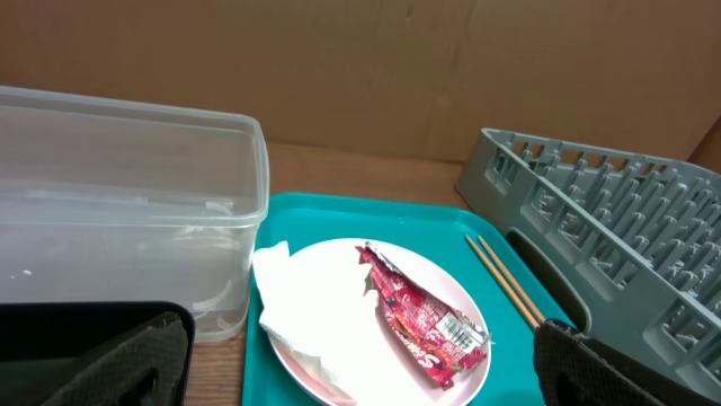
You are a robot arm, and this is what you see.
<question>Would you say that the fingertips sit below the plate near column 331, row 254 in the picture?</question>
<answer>yes</answer>
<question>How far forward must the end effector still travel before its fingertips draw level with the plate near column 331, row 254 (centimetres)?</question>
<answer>22.4 cm</answer>
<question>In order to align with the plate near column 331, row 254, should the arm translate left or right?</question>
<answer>left</answer>
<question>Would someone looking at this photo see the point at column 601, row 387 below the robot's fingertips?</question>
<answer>yes</answer>
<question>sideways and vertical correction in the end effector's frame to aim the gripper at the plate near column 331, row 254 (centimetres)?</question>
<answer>left: 2.8 cm and down: 12.6 cm</answer>
